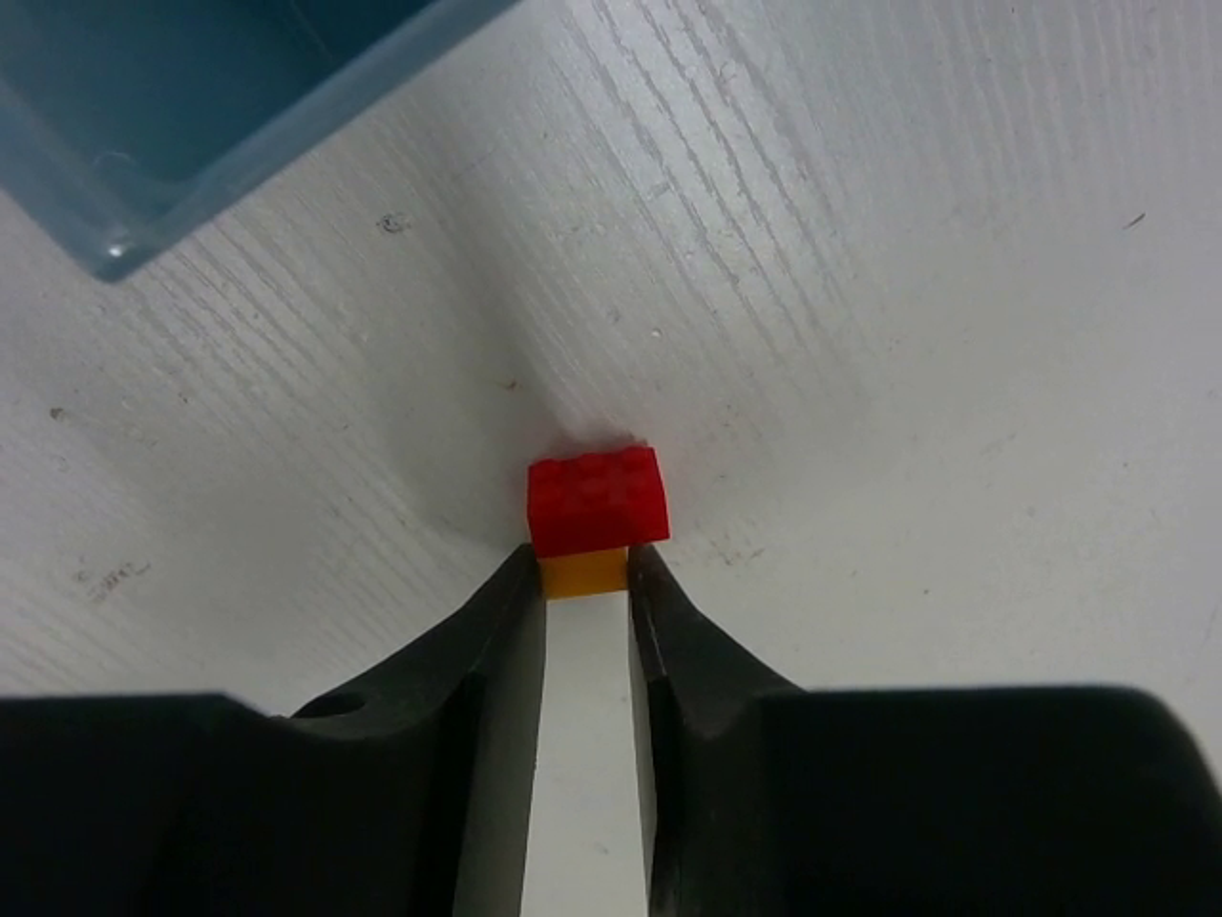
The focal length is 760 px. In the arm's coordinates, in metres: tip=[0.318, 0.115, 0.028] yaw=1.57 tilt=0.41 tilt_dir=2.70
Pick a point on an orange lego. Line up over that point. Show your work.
Orange lego: pixel (587, 577)
Going straight down, the gripper lands at: (588, 561)
Gap right in the image ≈ -0.002 m
Gap up in the image ≈ 0.001 m
Image right, in the arm's axes = (cos(yaw), sin(yaw)) = (cos(1.57), sin(1.57)) = (0.001, 1.000)
Image up, in the arm's axes = (-sin(yaw), cos(yaw)) = (-1.000, 0.001)
Move = gap right · image right + gap up · image up = -0.002 · (0.001, 1.000) + 0.001 · (-1.000, 0.001) = (-0.001, -0.002) m
Target = tip + move = (0.318, 0.115) + (-0.001, -0.002) = (0.317, 0.113) m
Length of the move = √((-0.001)² + (-0.002)²) = 0.002 m
Already lined up (within 0.02 m)? 0.002 < 0.02, so yes
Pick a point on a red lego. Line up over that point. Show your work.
Red lego: pixel (600, 501)
Going straight down, the gripper lands at: (588, 561)
Gap right in the image ≈ 0.001 m
Gap up in the image ≈ 0.017 m
Image right, in the arm's axes = (cos(yaw), sin(yaw)) = (cos(1.57), sin(1.57)) = (0.001, 1.000)
Image up, in the arm's axes = (-sin(yaw), cos(yaw)) = (-1.000, 0.001)
Move = gap right · image right + gap up · image up = 0.001 · (0.001, 1.000) + 0.017 · (-1.000, 0.001) = (-0.017, 0.001) m
Target = tip + move = (0.318, 0.115) + (-0.017, 0.001) = (0.301, 0.116) m
Length of the move = √((-0.017)² + 0.001²) = 0.017 m
Already lined up (within 0.02 m)? 0.017 < 0.02, so yes
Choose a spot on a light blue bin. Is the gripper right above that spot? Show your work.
Light blue bin: pixel (174, 98)
Going straight down, the gripper lands at: (588, 561)
Gap right in the image ≈ -0.054 m
Gap up in the image ≈ 0.084 m
Image right, in the arm's axes = (cos(yaw), sin(yaw)) = (cos(1.57), sin(1.57)) = (0.001, 1.000)
Image up, in the arm's axes = (-sin(yaw), cos(yaw)) = (-1.000, 0.001)
Move = gap right · image right + gap up · image up = -0.054 · (0.001, 1.000) + 0.084 · (-1.000, 0.001) = (-0.084, -0.054) m
Target = tip + move = (0.318, 0.115) + (-0.084, -0.054) = (0.234, 0.061) m
Length of the move = √((-0.084)² + (-0.054)²) = 0.100 m
Lined up (within 0.02 m)? 0.100 ≥ 0.02, so no
